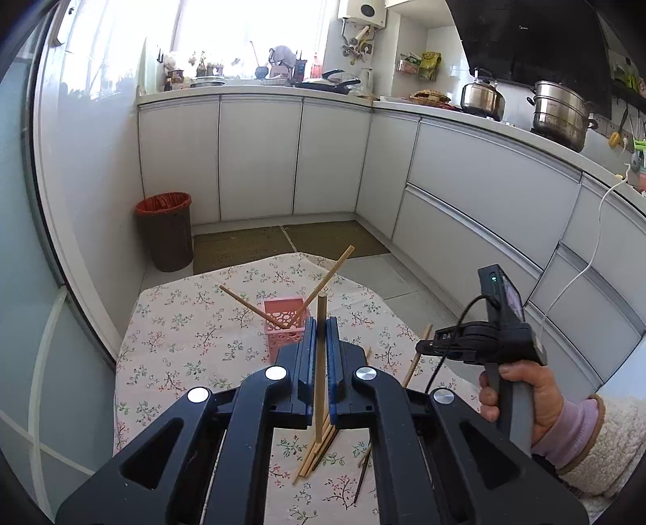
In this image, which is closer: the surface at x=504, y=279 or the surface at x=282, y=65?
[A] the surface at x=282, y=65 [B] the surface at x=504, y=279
[B]
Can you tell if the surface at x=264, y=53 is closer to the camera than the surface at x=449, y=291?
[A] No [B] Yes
[A]
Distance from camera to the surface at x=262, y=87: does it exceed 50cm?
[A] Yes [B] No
[A]
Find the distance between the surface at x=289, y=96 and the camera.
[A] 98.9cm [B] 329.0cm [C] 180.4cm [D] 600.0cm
[A]
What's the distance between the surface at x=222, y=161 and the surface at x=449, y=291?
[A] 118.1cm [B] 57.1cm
[A]
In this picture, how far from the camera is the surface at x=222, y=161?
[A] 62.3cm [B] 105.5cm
[B]
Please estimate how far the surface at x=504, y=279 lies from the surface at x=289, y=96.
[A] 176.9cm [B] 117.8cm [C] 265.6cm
[B]
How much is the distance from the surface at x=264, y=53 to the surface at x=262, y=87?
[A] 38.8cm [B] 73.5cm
[B]
